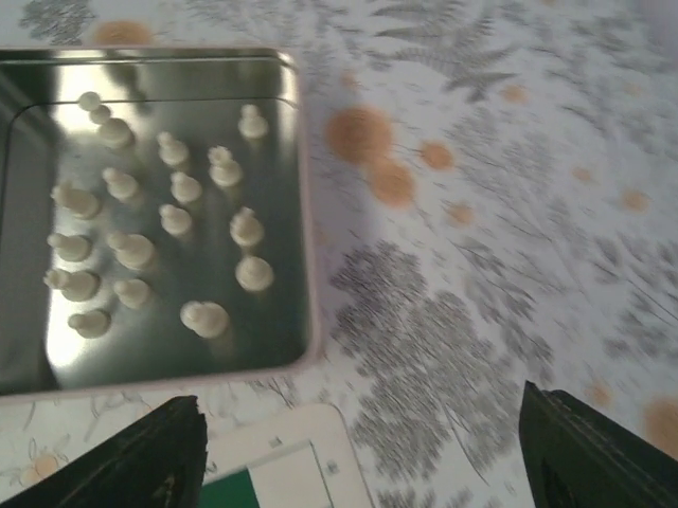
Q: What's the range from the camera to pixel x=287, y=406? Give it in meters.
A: Roughly 0.266 m from the viewpoint.
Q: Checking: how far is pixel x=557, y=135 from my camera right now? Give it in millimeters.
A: About 324 mm from the camera.
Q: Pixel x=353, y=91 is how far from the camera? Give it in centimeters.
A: It's 32.1 cm away.
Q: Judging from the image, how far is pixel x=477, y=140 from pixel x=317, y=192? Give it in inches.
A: I get 4.7 in.
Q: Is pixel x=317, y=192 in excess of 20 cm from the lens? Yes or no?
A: Yes
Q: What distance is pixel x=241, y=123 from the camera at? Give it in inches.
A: Its depth is about 11.9 in.
